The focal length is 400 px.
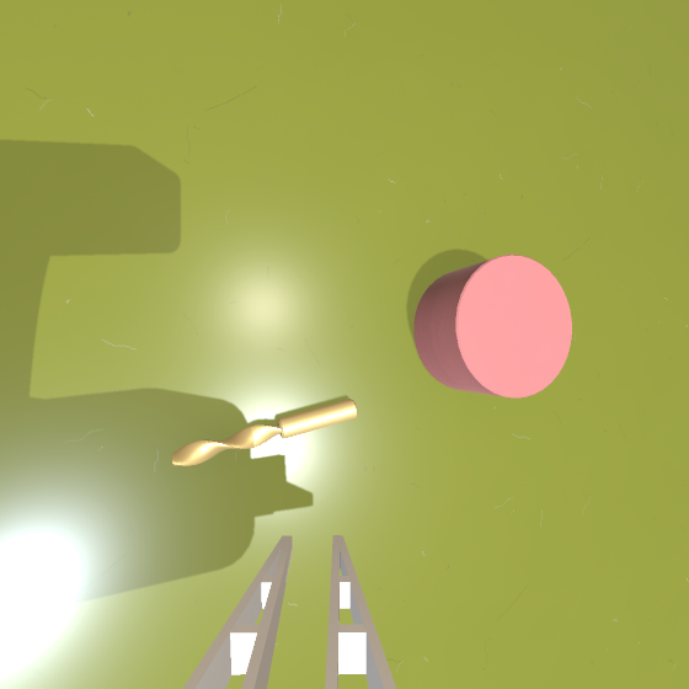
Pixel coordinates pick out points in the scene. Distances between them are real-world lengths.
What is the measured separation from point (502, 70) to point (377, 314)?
0.132 meters

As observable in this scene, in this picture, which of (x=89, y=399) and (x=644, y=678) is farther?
(x=644, y=678)

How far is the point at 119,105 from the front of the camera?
132 mm

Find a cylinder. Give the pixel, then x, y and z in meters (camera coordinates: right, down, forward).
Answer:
(495, 327), at (0.054, -0.006, 0.142)

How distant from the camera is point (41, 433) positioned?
0.405 feet

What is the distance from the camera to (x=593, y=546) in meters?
0.197

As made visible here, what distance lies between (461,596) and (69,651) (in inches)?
5.73

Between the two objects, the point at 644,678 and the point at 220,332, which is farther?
the point at 644,678

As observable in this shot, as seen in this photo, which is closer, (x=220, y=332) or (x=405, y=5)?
(x=220, y=332)

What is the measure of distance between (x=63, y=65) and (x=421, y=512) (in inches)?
8.07

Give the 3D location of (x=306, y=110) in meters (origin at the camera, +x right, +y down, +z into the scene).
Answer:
(-0.014, -0.091, 0.153)

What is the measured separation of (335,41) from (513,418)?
0.177 meters

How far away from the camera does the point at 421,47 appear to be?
170 millimetres

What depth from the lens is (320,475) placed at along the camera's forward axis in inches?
6.00

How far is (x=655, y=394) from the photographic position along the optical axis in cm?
21.3

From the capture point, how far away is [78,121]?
0.421 feet

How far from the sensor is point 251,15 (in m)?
0.147

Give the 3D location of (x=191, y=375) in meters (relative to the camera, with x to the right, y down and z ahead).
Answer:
(-0.053, 0.011, 0.138)
